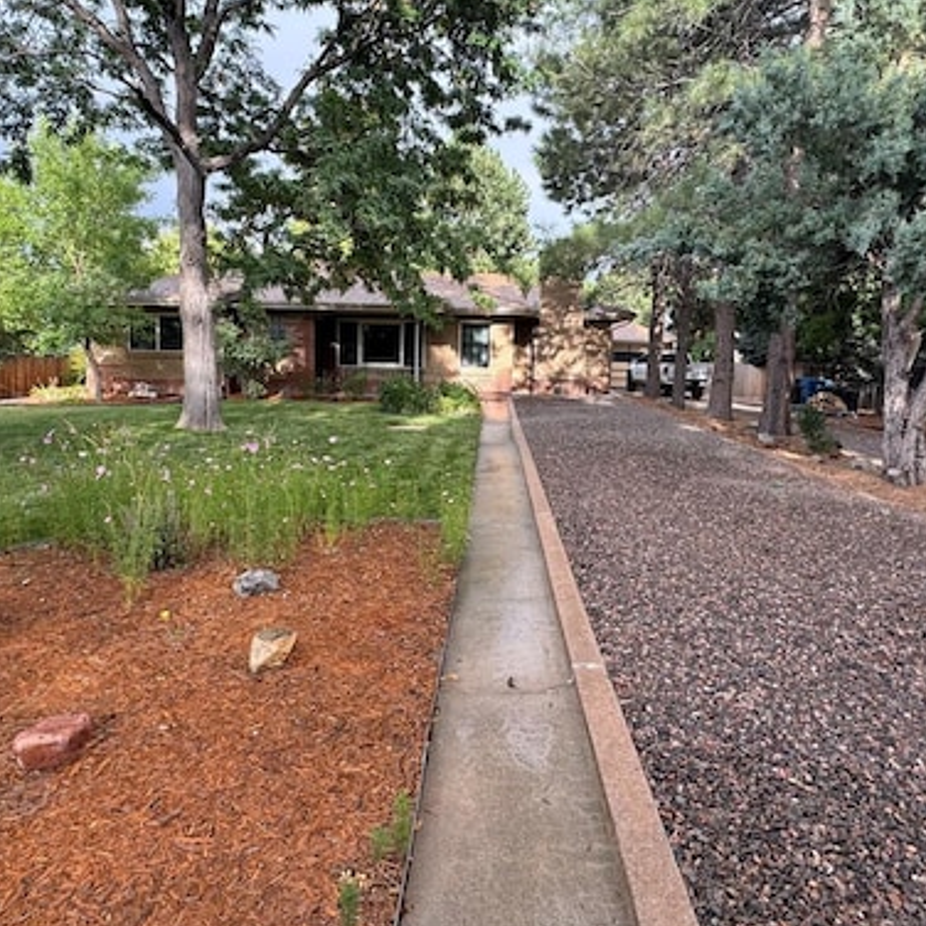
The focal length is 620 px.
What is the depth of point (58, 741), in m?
2.283
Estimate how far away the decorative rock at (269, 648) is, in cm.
297.9
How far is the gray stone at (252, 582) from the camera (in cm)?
380.9
